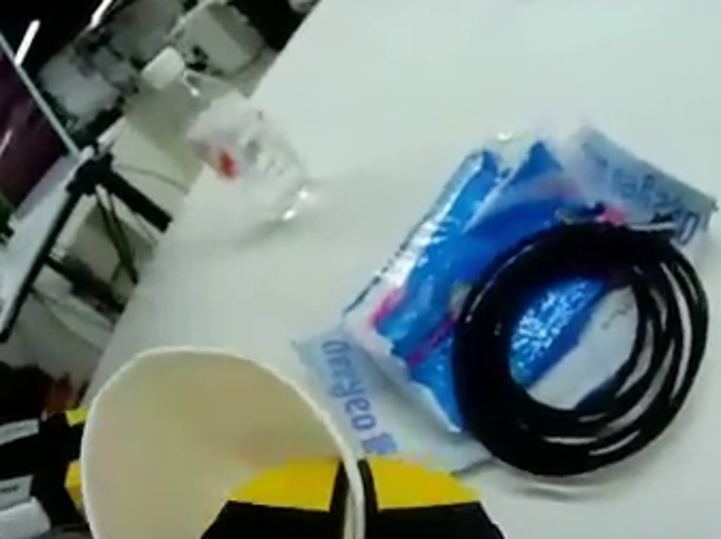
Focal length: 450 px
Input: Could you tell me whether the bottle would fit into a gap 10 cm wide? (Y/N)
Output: Y
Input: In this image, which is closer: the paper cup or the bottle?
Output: Going with the paper cup.
